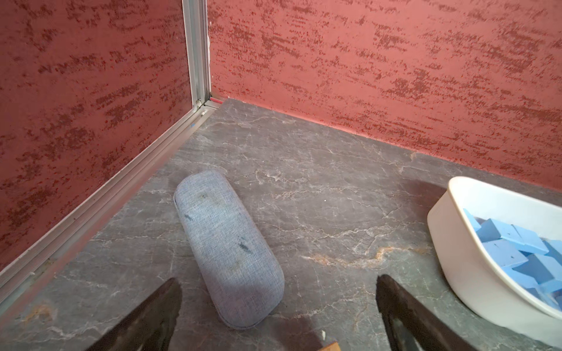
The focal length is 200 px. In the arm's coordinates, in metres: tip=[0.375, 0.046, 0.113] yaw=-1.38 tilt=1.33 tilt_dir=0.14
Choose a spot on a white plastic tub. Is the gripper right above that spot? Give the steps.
White plastic tub: at (492, 295)
Going straight down, the gripper lands at: (255, 339)
Gap right in the picture ≈ 0.213 m
Gap up in the picture ≈ 0.029 m
Picture right, in the arm's axes = (cos(yaw), sin(yaw)) = (cos(-1.38), sin(-1.38)) = (0.190, -0.982)
Picture up, in the arm's axes = (-sin(yaw), cos(yaw)) = (0.982, 0.190)
Move = gap right × picture right + gap up × picture up = 0.213 × (0.190, -0.982) + 0.029 × (0.982, 0.190) = (0.069, -0.204) m
Target = tip + move = (0.375, 0.046) + (0.069, -0.204) = (0.444, -0.158) m
Distance to move = √(0.069² + (-0.204)²) = 0.215 m
Lined up (within 0.02 m)? 0.215 ≥ 0.02, so no
